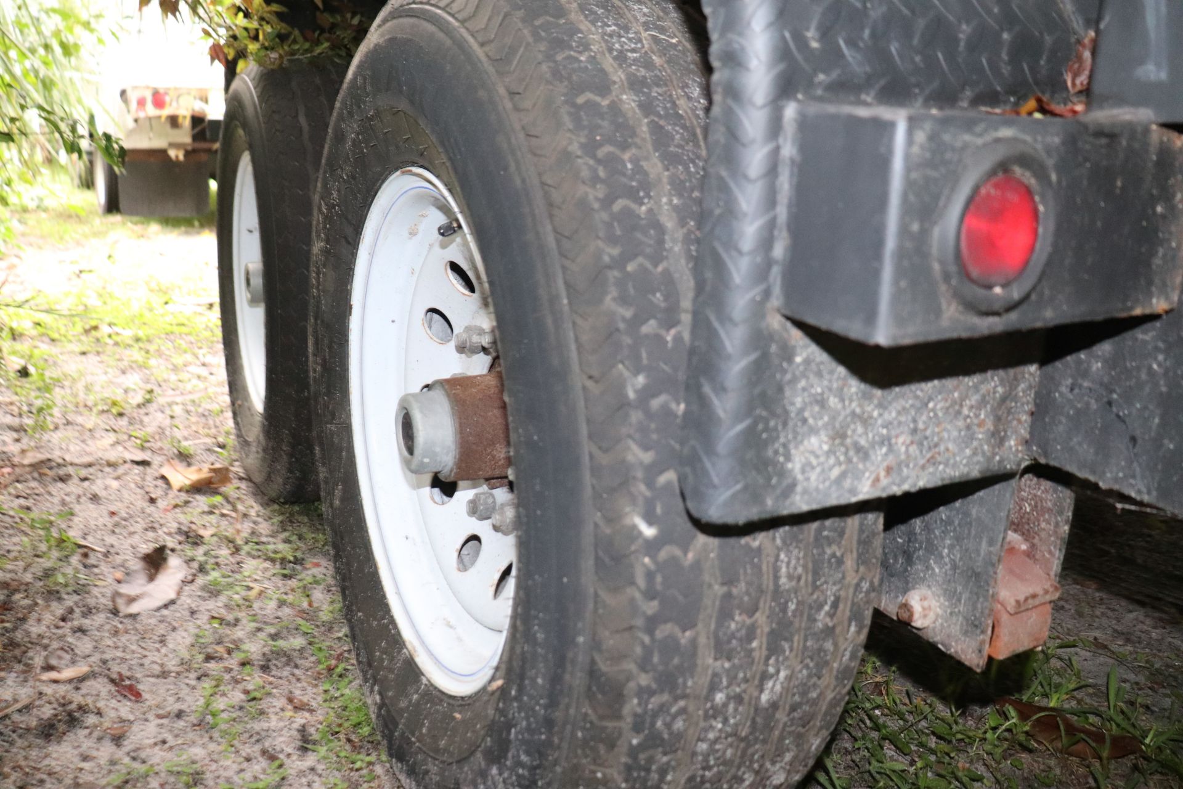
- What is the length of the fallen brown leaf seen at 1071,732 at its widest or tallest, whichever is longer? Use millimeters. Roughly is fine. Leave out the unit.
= 127
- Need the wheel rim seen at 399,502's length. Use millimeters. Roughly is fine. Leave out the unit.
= 415
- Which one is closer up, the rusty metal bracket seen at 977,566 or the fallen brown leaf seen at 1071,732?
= rusty metal bracket
